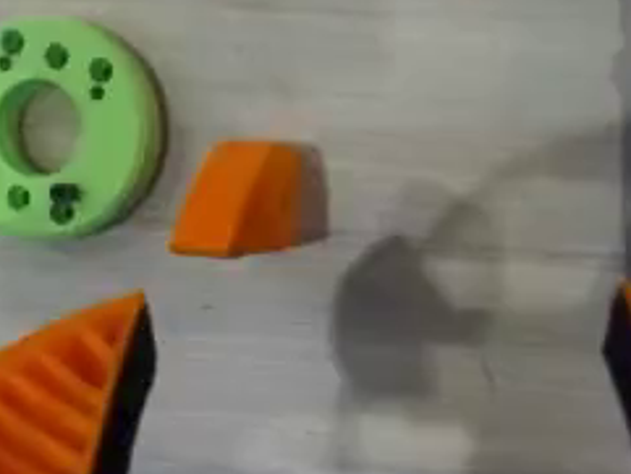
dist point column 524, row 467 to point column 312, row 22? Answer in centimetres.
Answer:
19.1
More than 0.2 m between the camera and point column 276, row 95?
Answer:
Yes.
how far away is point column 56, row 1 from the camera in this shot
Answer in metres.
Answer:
0.398
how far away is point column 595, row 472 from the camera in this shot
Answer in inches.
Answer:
14.0
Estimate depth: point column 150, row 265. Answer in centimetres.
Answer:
39.2
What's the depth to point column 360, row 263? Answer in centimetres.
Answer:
37.4
